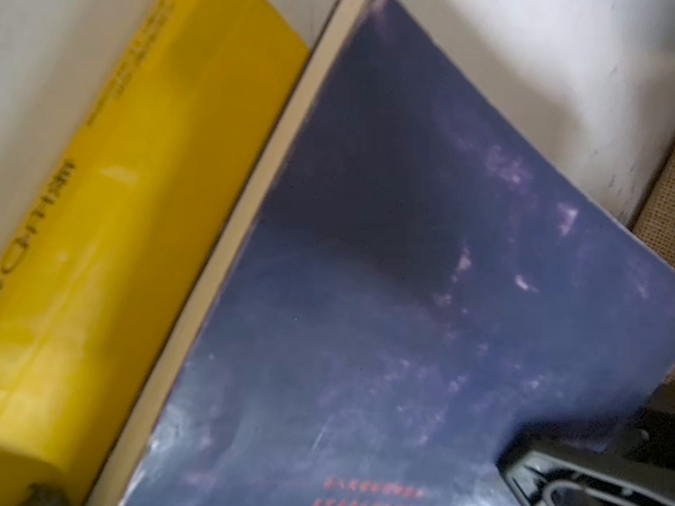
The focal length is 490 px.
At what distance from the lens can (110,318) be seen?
0.283 ft

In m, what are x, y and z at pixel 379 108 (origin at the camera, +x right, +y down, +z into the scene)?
(0.007, -0.024, 0.086)

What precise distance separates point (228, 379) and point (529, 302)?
0.084 meters

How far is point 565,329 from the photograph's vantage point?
151 mm

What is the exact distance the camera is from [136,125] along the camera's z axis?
0.077m

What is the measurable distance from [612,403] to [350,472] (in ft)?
0.385

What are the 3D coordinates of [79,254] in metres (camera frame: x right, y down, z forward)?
(-0.043, 0.000, 0.079)

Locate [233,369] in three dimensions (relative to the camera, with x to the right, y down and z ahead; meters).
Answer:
(-0.021, 0.021, 0.096)

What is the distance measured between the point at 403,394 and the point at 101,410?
71 mm

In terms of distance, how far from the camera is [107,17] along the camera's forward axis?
0.078m

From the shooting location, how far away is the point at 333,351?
107 mm

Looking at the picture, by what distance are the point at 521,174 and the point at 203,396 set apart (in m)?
0.082

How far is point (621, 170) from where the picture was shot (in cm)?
25.3

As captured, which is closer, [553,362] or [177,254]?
[177,254]

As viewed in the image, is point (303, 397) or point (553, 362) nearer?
point (303, 397)

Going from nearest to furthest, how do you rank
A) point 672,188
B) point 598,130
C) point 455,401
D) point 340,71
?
1. point 340,71
2. point 455,401
3. point 598,130
4. point 672,188

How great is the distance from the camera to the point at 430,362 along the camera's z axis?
0.125 metres

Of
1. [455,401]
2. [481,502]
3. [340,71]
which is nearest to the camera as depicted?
[340,71]

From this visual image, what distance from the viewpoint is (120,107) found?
0.252 ft

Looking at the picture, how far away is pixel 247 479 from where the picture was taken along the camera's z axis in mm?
108

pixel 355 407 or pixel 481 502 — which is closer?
pixel 355 407

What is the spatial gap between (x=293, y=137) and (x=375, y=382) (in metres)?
0.061
